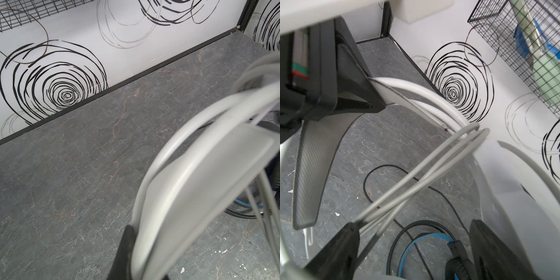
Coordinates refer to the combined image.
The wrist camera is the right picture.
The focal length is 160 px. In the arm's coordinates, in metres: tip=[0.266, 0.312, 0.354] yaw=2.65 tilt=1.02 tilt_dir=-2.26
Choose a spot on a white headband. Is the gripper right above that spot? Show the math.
White headband: at (432, 94)
Spot straight below the gripper: (367, 234)
Error right in the picture ~ 0.009 m
Error up in the picture ~ 0.087 m
Picture right, in the arm's axes = (cos(yaw), sin(yaw)) = (cos(2.65), sin(2.65)) = (-0.882, 0.472)
Picture up, in the arm's axes = (-sin(yaw), cos(yaw)) = (-0.472, -0.882)
Move = error right * picture right + error up * picture up = 0.009 * (-0.882, 0.472) + 0.087 * (-0.472, -0.882) = (-0.049, -0.072) m
New position = tip + move = (0.266, 0.312) + (-0.049, -0.072) = (0.217, 0.240) m
Length of the move = sqrt((-0.049)**2 + (-0.072)**2) = 0.087 m
Lined up (within 0.02 m)? 0.087 >= 0.02, so no
